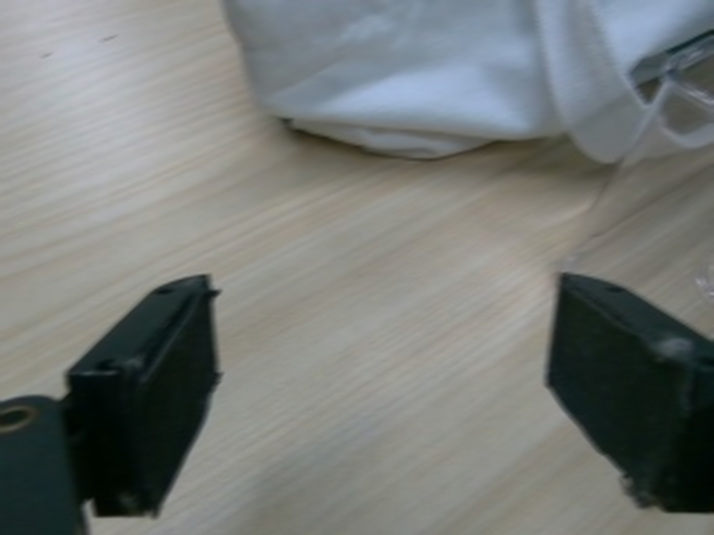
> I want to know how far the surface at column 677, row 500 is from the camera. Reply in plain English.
Looks like 0.066 meters.
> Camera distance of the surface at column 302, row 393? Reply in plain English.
About 0.144 meters.
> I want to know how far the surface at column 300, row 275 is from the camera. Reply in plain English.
0.169 meters.
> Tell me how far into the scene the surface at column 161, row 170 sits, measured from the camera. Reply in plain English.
About 0.199 meters from the camera.
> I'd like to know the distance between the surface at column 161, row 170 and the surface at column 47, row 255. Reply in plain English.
My estimate is 0.055 meters.
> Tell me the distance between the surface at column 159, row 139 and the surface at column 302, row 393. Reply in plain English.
My estimate is 0.135 meters.
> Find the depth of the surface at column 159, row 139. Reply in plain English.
I'd estimate 0.211 meters.
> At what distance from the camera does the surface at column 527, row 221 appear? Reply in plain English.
It's 0.190 meters away.
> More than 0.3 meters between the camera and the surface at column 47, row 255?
nope
